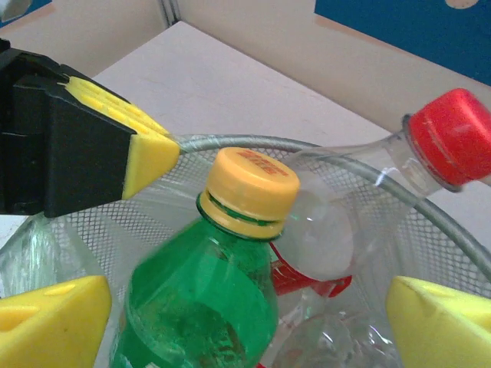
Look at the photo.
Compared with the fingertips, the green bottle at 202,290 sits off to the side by 1.5 cm left.
